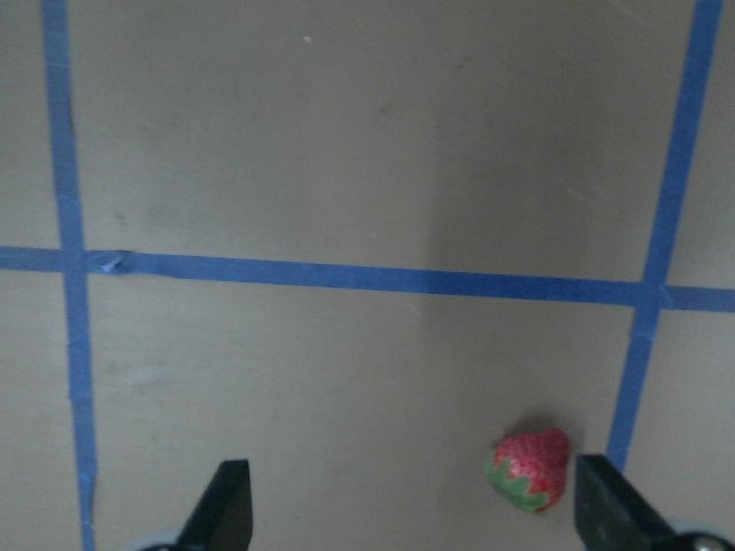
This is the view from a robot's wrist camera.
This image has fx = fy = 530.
Question: side-to-side offset of the strawberry from fingertips
Answer: Looks like 0.049 meters right.

Question: Going 0.081 meters along the direction the fingers point: short of the strawberry still? Return a boolean.
Answer: false

Question: Robot, how far up or down in your own frame do you need to shift to line up with the strawberry?
Answer: Roughly 0.023 meters down.

